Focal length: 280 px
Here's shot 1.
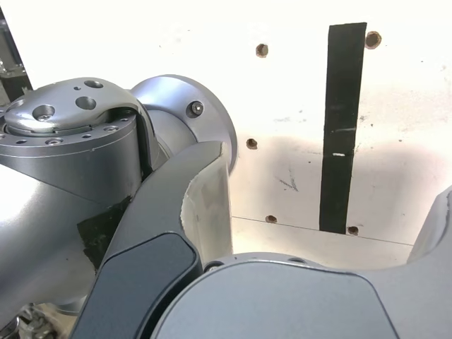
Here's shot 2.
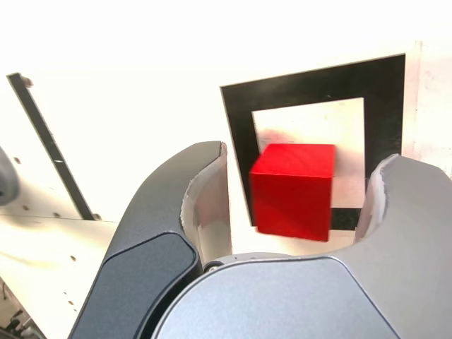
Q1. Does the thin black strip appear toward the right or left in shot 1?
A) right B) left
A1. A

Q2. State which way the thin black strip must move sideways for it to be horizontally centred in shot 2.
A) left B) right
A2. B

